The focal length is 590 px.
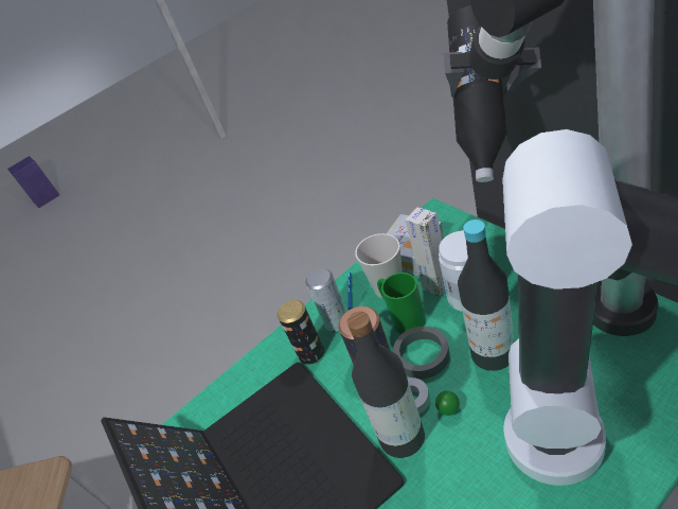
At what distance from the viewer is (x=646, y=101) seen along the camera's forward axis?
29.40 inches

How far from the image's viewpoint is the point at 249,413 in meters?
1.072

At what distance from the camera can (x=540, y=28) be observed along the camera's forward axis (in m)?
1.065

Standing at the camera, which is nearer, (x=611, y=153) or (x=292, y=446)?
(x=611, y=153)

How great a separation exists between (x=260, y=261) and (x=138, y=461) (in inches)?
77.38

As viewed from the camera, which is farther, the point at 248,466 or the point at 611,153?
the point at 248,466

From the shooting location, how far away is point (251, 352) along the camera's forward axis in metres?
1.194

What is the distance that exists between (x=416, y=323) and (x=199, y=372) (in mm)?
1535

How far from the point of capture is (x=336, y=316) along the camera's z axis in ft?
3.740

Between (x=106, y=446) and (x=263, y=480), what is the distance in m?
1.556

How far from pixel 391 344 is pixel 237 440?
0.328m

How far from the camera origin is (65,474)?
165.6cm

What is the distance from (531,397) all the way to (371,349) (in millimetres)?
214

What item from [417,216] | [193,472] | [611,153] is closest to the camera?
[611,153]

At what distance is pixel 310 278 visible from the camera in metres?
1.106

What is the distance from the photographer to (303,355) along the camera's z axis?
1110mm

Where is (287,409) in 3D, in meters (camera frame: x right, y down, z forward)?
(-0.092, 0.277, 1.056)

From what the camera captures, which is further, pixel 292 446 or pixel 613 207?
pixel 292 446

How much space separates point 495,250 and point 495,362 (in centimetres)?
29.6

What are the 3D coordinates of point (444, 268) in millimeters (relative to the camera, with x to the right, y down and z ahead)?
(190, 26, 1064)

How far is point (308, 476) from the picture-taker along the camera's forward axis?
951 millimetres

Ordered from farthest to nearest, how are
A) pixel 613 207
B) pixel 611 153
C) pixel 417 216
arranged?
pixel 417 216 > pixel 611 153 > pixel 613 207

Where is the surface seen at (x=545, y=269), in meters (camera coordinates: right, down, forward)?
(0.200, 0.015, 0.573)
